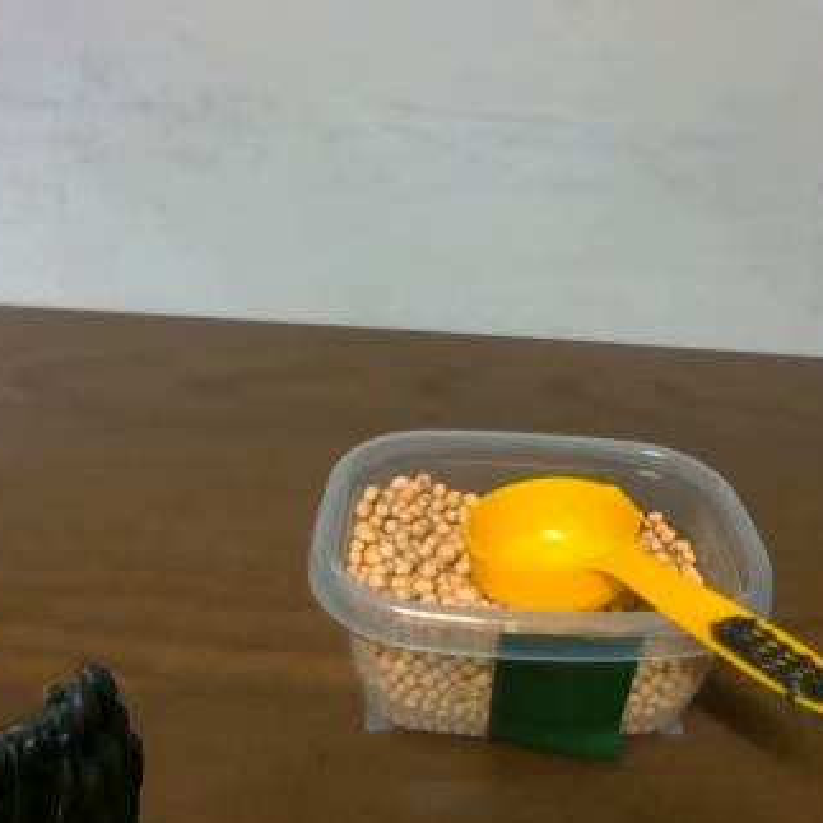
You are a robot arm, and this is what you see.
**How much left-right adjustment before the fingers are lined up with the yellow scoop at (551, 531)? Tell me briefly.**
Approximately 0.9 cm to the right.

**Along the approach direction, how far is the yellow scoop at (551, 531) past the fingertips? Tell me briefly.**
About 19.7 cm.

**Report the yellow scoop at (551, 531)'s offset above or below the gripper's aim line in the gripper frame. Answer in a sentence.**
Shift 8.3 cm down.

